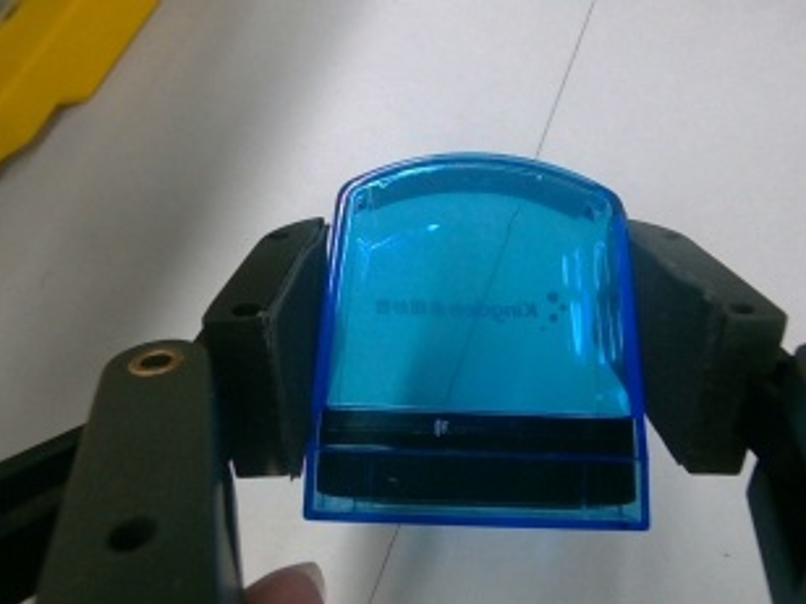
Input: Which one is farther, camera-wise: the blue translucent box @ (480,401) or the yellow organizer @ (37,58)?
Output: The yellow organizer is the farther one.
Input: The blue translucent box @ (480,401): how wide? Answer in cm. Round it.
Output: Close to 5 centimeters.
